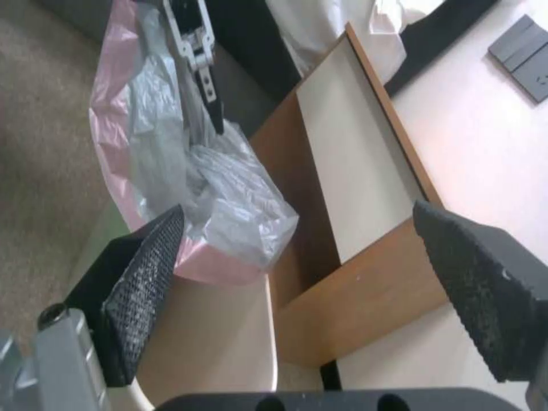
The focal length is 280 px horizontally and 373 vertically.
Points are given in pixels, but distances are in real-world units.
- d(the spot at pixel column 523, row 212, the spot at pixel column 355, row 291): 15.7 inches
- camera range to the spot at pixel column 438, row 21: 30.0 inches
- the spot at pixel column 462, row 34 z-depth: 30.3 inches
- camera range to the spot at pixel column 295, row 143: 30.3 inches
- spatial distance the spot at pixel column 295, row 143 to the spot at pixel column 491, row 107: 19.3 inches
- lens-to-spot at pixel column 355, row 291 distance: 20.4 inches
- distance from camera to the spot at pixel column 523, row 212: 23.0 inches
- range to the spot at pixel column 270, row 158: 31.6 inches
